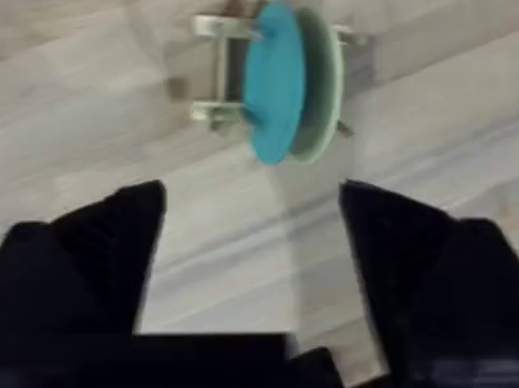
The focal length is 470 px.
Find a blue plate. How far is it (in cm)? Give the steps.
Location: (274, 64)
Edges: (268, 163), (281, 2)
Span in the image = sqrt((281 - 268)**2 + (163 - 2)**2) = 162 px
Actual span ~ 11.0 cm
Distance from the camera = focal length * actual span / span in the image = 470 * 11.0 / 162 = 31.9 cm
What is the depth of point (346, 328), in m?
0.49
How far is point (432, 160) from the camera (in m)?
0.45
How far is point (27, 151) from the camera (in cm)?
39.3
